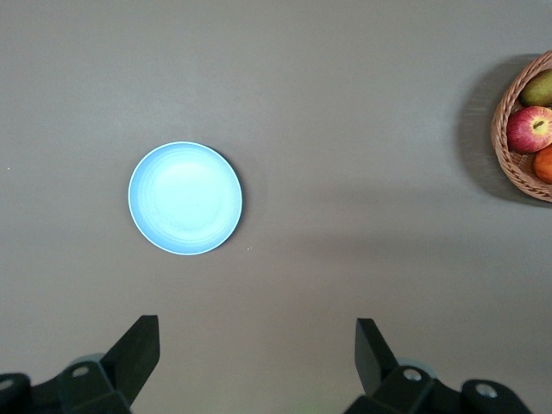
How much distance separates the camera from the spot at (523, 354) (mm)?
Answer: 655 millimetres
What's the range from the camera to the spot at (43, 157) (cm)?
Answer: 59.1 centimetres
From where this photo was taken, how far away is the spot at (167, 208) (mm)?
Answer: 601 millimetres
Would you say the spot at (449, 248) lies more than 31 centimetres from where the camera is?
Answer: yes
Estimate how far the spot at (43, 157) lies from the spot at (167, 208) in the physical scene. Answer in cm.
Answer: 23.8 centimetres
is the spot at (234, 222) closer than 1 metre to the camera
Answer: yes
